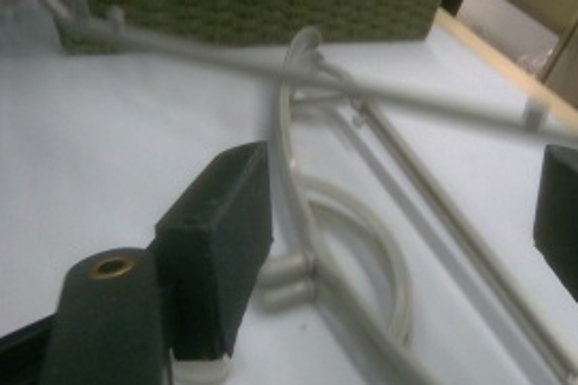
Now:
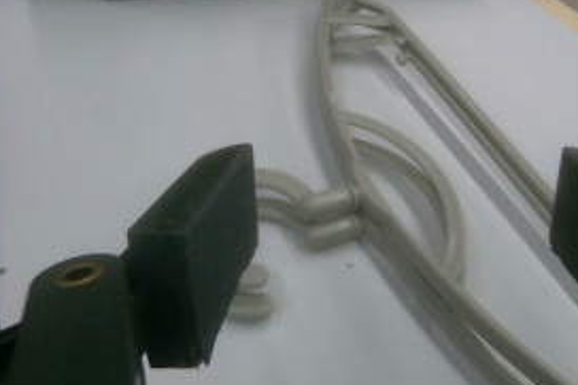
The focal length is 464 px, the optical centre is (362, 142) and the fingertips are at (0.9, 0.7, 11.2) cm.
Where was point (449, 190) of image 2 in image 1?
[397, 250]
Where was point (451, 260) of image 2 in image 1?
[399, 318]
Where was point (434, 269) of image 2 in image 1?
[381, 330]
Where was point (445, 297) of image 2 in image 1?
[390, 358]
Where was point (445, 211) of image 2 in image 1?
[393, 271]
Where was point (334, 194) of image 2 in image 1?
[291, 259]
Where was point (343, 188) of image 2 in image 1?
[299, 252]
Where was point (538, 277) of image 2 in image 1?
[478, 333]
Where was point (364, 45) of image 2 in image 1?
[323, 106]
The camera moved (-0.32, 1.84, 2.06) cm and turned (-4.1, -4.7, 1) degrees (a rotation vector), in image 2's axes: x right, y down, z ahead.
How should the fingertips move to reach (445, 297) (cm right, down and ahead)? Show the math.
Match in image 1: (390, 358)
Lens distortion: small
Without the rotation = (390, 358) rotated by (4.1, 4.7, -1) degrees = (430, 320)
Parallax in y = 320 - 297 = 23 px
Pixels from centre = 320 - 142 = 178 px
Depth = (focal length * move down - pixels from centre * move ahead) / parallax = (464 * 1.84 - 178 * 2.06) / 23 = (853.76 - 366.68) / 23 = 487.08 / 23 = 21.2 cm
Right of the camera = (x - centre x) * depth / focal length = (445 - 362) * 21.2 / 464 = 3.8 cm
Down from the camera = (y - centre y) * depth / focal length = (297 - 142) * 21.2 / 464 = 7.1 cm
From the fingertips = (right, down, depth) - fingertips = (3.8, 7.1, 21.2) - (0.9, 0.7, 11.2) = (2.9, 6.4, 10.0) cm
Would the fingertips close on that exact spot? no
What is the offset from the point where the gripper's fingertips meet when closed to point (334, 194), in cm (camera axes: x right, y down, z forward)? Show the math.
Match in image 1: (291, 259)
Lens distortion: small
Without the rotation = (291, 259) rotated by (4.1, 4.7, -1) degrees = (332, 224)
Parallax in y = 224 - 194 = 30 px
Pixels from centre = 224 - 142 = 82 px
Depth = (focal length * move down - pixels from centre * move ahead) / parallax = (464 * 1.84 - 82 * 2.06) / 30 = (853.76 - 168.92) / 30 = 684.84 / 30 = 22.8 cm
Right of the camera = (x - centre x) * depth / focal length = (334 - 362) * 22.8 / 464 = -1.4 cm
Down from the camera = (y - centre y) * depth / focal length = (194 - 142) * 22.8 / 464 = 2.6 cm
From the fingertips = (right, down, depth) - fingertips = (-1.4, 2.6, 22.8) - (0.9, 0.7, 11.2) = (-2.3, 1.9, 11.6) cm
Would the fingertips close on that exact spot? no
